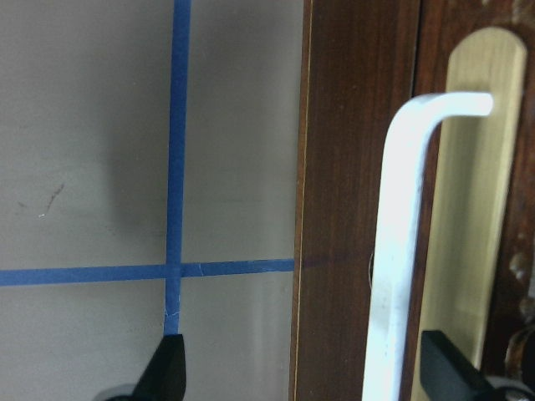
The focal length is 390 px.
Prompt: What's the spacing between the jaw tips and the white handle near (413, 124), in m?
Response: 0.096 m

